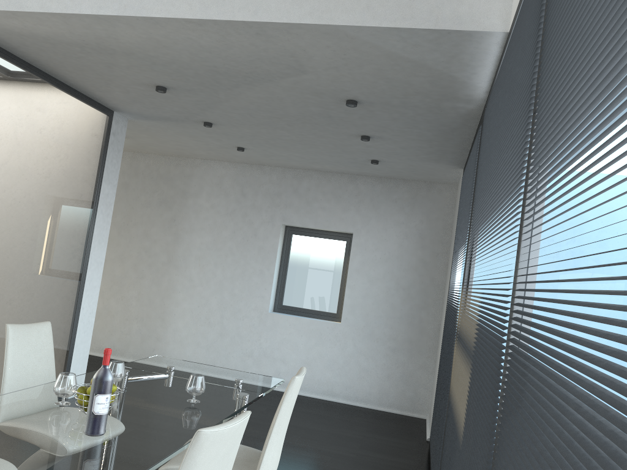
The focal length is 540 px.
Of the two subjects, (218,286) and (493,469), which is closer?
(493,469)

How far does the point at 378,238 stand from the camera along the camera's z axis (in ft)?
21.2

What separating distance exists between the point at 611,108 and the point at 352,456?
423 centimetres

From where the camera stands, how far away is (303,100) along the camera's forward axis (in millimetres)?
3968

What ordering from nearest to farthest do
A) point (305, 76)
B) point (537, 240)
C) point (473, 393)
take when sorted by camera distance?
point (537, 240) → point (473, 393) → point (305, 76)

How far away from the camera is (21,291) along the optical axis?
424cm

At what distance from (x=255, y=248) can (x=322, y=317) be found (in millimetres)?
1196

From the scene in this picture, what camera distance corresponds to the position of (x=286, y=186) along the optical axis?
6.75 meters

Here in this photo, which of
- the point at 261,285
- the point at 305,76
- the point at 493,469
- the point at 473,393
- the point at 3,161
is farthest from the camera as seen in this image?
the point at 261,285

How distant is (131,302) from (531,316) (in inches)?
257

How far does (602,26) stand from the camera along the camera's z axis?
0.90 metres

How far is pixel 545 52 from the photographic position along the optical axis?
142 centimetres

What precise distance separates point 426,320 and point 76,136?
4.13m

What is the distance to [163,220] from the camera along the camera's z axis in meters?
7.03

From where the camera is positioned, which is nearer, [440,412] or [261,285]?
[440,412]

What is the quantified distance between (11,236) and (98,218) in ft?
3.49

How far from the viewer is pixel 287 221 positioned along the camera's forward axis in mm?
6701

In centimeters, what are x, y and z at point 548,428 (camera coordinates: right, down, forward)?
(41, 33, 94)

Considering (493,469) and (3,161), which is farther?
(3,161)

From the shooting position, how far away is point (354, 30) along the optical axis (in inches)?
108

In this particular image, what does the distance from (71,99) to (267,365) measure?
3.70 meters

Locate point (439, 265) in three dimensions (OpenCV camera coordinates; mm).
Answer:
(1457, 358, 6288)

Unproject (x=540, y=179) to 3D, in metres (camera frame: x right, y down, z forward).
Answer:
(0.52, -0.13, 1.25)
